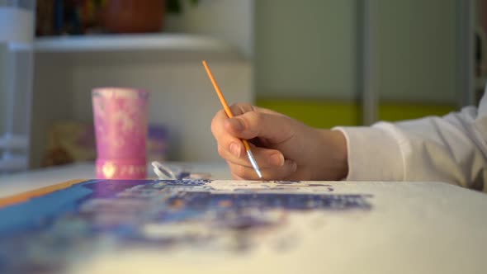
I'd like to know which is nearer the camera: the paintbrush at (230, 116) or the white shelf at (130, 44). -> paintbrush
Depth-wise, which is further back, the pink patterned glass at (120, 132) or the surface at (323, 109)? -> surface at (323, 109)
dist the paintbrush at (230, 116) to the white shelf at (130, 44) in feet? Just the number. -> 2
Please identify which of the surface at (483, 63) and the surface at (125, 5) is nearest the camera. -> surface at (125, 5)
Let me know the depth of the surface at (467, 30). In feet, please. Just the number. -> 6
